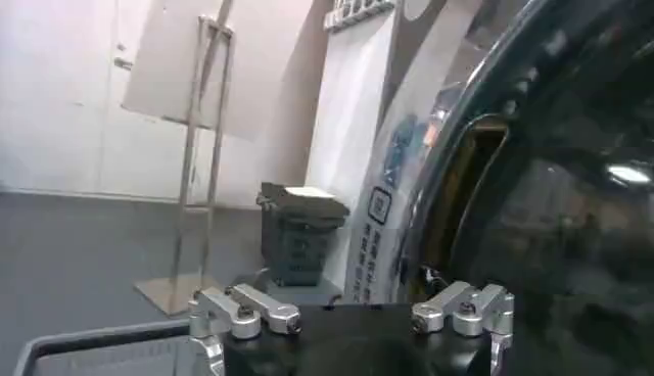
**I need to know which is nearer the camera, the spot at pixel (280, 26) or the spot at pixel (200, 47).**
the spot at pixel (200, 47)

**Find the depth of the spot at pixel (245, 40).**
4.4 feet

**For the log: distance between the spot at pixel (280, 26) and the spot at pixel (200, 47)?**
1.2 feet

